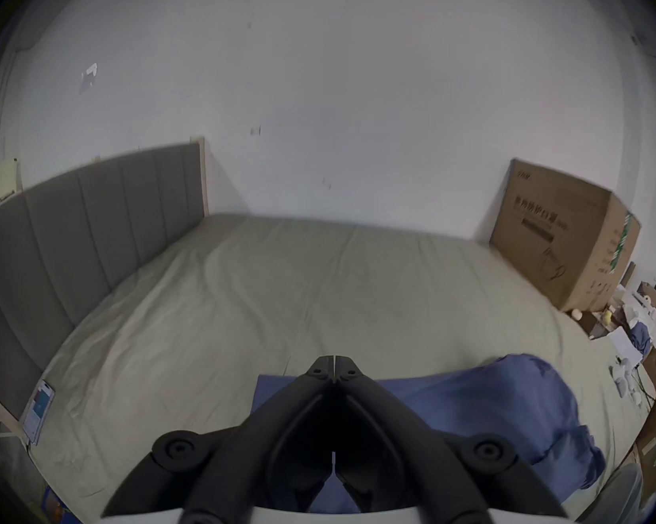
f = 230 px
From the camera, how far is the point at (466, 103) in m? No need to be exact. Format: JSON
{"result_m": 0.73}

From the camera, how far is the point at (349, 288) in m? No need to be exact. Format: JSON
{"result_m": 0.58}

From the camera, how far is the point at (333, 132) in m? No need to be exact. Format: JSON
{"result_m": 0.85}

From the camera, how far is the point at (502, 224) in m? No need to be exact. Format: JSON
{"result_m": 0.95}

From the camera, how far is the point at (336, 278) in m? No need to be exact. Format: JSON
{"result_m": 0.61}

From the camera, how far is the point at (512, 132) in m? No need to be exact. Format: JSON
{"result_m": 0.76}

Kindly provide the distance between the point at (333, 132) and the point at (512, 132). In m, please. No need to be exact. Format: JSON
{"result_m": 0.92}

